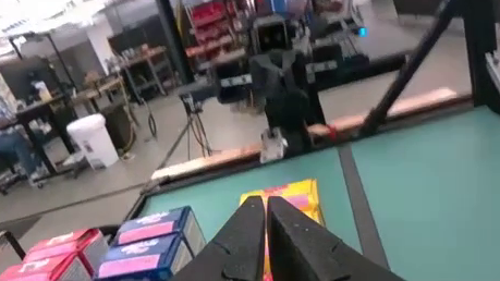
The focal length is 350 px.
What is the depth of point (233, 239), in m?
0.075
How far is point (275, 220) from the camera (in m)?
0.088
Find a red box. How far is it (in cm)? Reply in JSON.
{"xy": [61, 269], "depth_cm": 31.8}
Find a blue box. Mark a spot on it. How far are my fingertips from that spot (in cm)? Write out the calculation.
Where the fingertips would meet: at (265, 211), depth ≈ 11.0 cm
Blue box: at (175, 221), depth ≈ 32.3 cm
Ahead = object depth - fingertip depth = 32.3 - 11.0 = 21.3 cm
Right of the fingertips ≈ -6.2 cm
Down from the fingertips ≈ 4.7 cm
Straight-line distance = √(ahead² + right² + down²) = √(21.3² + (-6.2)² + 4.7²) = 22.7 cm
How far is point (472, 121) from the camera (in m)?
0.628
